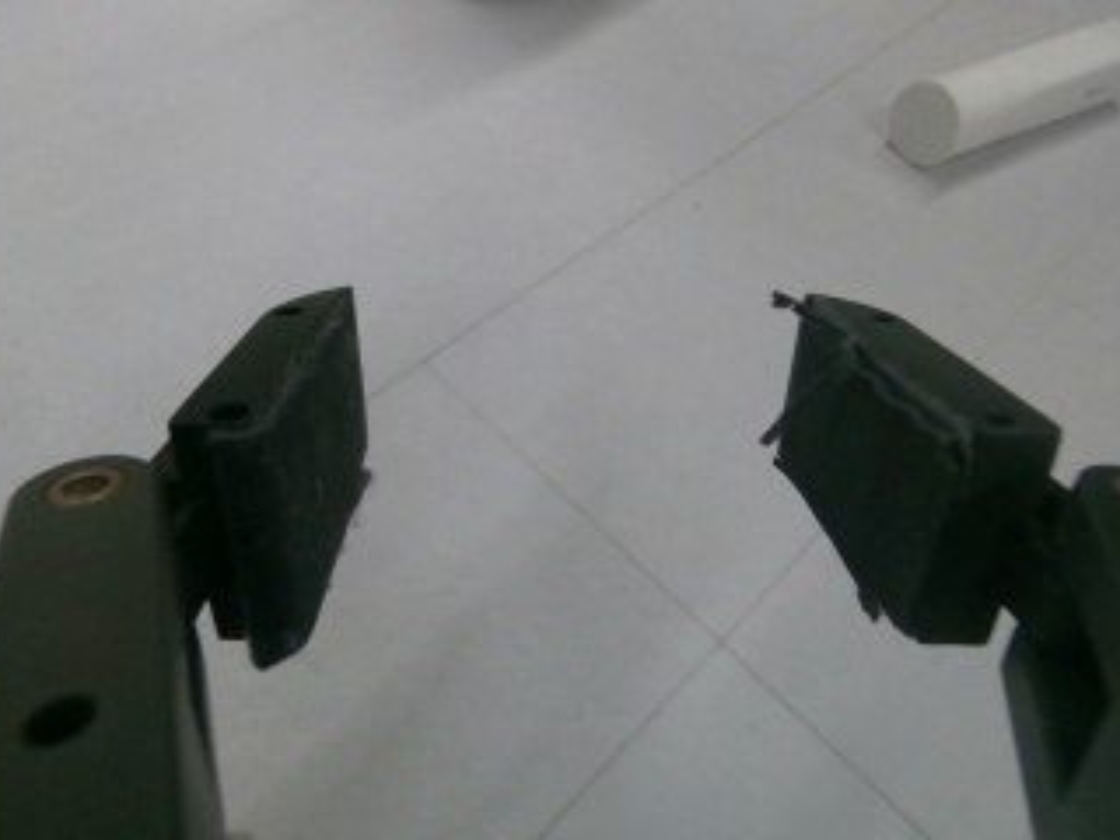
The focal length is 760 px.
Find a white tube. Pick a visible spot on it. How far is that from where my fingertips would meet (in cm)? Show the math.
Where the fingertips would meet: at (558, 387), depth: about 10.8 cm
White tube: at (1016, 92), depth: about 22.1 cm
Ahead = object depth - fingertip depth = 22.1 - 10.8 = 11.3 cm
Right of the fingertips: about 14.0 cm
Down from the fingertips: about -9.2 cm
Straight-line distance = sqrt(ahead^2 + right^2 + down^2) = sqrt(11.3^2 + 14.0^2 + (-9.2)^2) = 20.2 cm
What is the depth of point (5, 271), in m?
0.19
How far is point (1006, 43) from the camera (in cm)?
27.1
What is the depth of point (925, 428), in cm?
8.0
